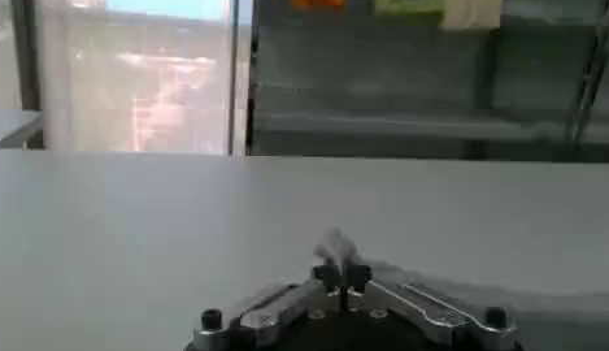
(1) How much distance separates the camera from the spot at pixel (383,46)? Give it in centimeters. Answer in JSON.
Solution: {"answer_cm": 150.2}
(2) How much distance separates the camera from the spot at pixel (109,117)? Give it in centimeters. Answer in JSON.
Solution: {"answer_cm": 160.3}
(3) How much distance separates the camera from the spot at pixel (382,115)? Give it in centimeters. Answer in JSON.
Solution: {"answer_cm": 124.3}
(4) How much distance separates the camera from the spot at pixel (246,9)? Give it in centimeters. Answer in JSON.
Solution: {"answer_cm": 146.7}
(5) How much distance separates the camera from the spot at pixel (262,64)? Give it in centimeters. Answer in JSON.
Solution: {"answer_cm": 143.5}
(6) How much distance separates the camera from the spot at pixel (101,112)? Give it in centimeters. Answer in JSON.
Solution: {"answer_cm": 159.2}
